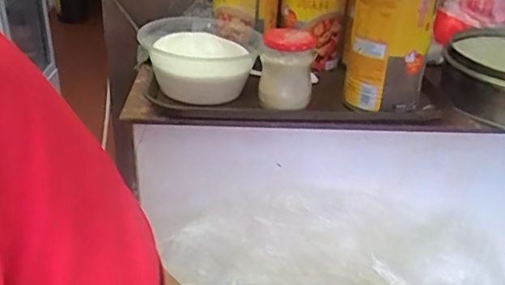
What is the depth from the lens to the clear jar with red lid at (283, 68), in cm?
65.0
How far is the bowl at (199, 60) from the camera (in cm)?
70.6
